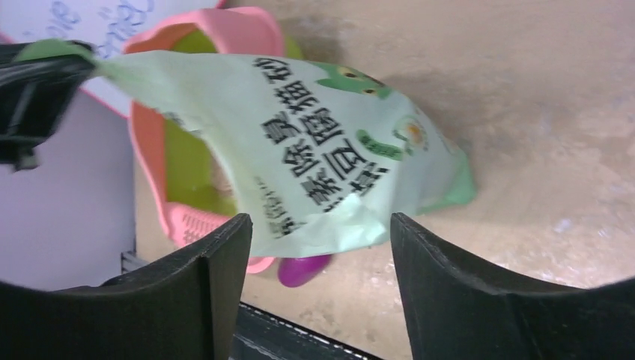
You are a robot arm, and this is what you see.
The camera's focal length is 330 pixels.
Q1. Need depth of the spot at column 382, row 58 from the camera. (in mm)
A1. 409

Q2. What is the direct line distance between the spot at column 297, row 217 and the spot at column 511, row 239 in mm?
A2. 241

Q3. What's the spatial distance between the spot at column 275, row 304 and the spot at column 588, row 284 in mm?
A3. 419

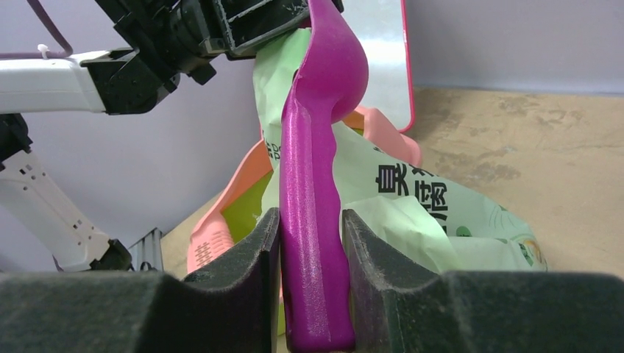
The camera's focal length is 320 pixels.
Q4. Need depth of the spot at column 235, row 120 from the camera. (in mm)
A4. 881

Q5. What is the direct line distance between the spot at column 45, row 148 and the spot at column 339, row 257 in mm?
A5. 859

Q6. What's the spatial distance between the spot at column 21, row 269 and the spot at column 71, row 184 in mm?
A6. 224

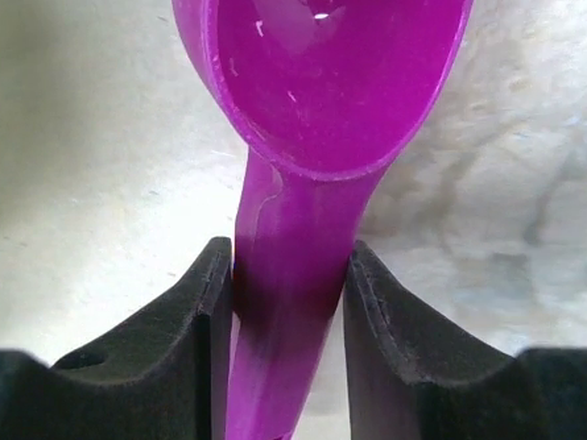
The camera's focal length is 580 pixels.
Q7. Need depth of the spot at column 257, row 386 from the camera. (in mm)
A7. 152

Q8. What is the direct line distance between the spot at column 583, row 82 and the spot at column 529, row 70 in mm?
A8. 14

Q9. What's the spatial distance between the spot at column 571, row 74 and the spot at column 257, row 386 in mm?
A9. 114

